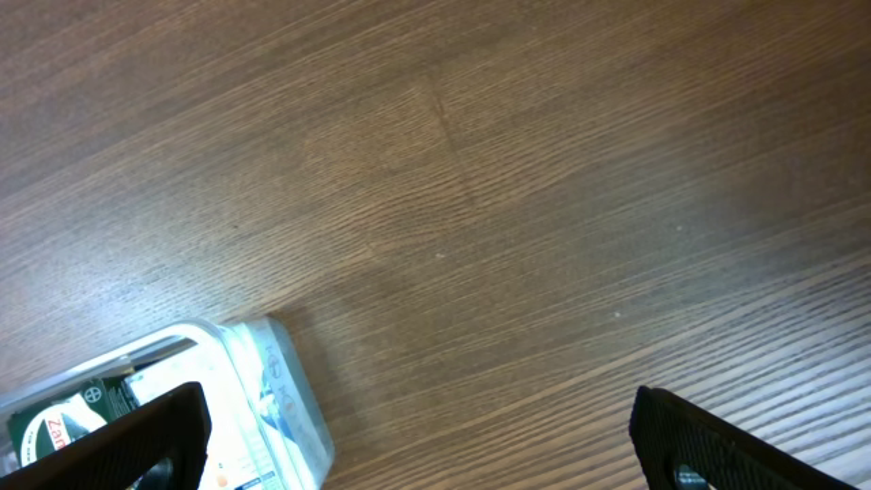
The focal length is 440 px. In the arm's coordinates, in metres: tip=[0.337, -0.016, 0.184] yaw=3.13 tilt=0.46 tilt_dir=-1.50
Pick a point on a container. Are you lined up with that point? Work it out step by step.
Container: at (279, 400)
Spot straight below the gripper: (445, 305)
Offset right in the picture ≈ -0.097 m
Offset up in the picture ≈ -0.053 m
Picture right, in the arm's axes = (cos(yaw), sin(yaw)) = (cos(3.13), sin(3.13)) = (-1.000, 0.012)
Picture up, in the arm's axes = (-sin(yaw), cos(yaw)) = (-0.012, -1.000)
Move = offset right · picture right + offset up · picture up = -0.097 · (-1.000, 0.012) + (-0.053) · (-0.012, -1.000) = (0.098, 0.052) m
New position = tip + move = (0.337, -0.016) + (0.098, 0.052) = (0.435, 0.036) m
Length of the move = √(0.098² + 0.052²) = 0.111 m
Lined up (within 0.02 m)? 0.111 ≥ 0.02, so no
